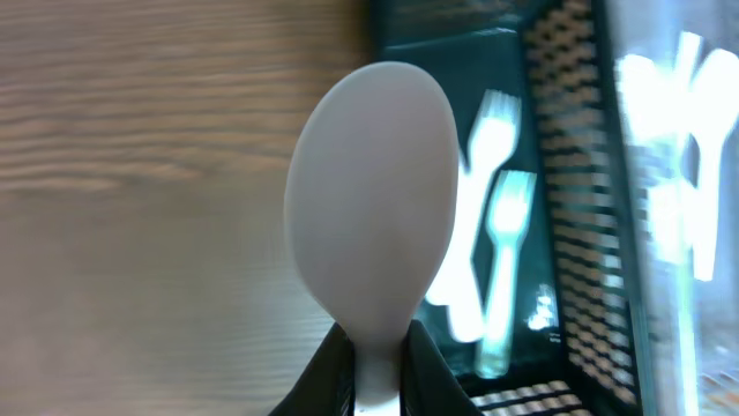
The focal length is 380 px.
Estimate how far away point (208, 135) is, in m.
0.273
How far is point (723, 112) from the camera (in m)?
0.272
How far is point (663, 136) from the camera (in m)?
0.277
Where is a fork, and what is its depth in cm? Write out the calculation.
Pixel: (509, 209)
Edges: (485, 377), (515, 171)
Apparent size = sqrt((515 - 485)**2 + (377 - 171)**2) = 208 px
Real size ~ 16.2 cm
Distance = focal length * real size / apparent size = 380 * 16.2 / 208 = 29.6 cm
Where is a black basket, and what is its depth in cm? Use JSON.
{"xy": [524, 47], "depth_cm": 25.9}
